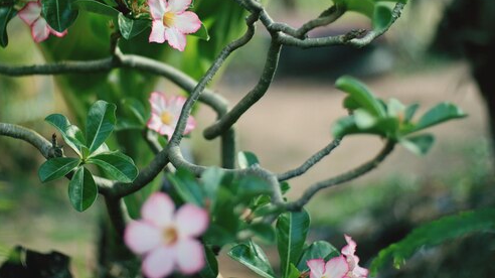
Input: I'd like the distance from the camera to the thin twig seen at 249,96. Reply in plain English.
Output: Roughly 104 centimeters from the viewpoint.
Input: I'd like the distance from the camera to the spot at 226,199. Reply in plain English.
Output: Roughly 84 centimeters from the viewpoint.
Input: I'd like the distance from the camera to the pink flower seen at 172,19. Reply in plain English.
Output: Roughly 105 centimeters from the viewpoint.
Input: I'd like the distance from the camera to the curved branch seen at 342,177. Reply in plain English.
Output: Roughly 107 centimeters from the viewpoint.
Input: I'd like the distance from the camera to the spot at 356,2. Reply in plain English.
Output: Roughly 95 centimeters from the viewpoint.
